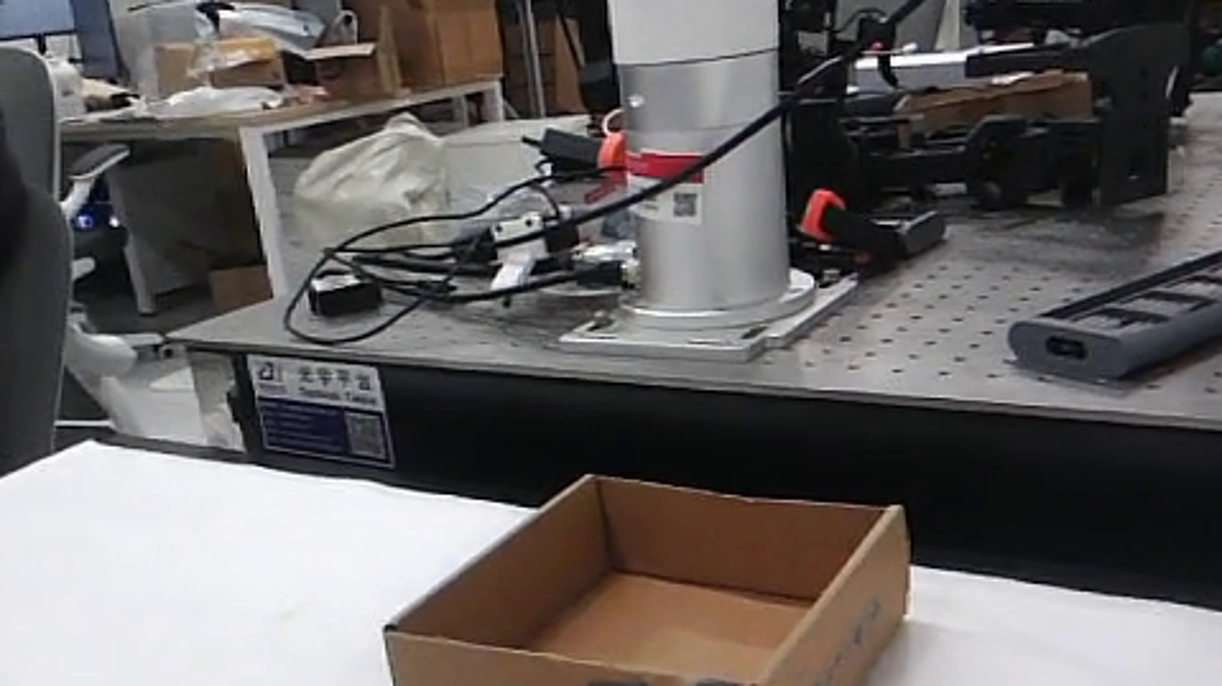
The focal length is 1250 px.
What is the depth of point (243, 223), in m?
3.90
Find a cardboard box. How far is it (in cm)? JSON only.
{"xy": [667, 587], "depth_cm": 57.2}
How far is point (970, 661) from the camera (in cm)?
49.0
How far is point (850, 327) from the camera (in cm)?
73.8
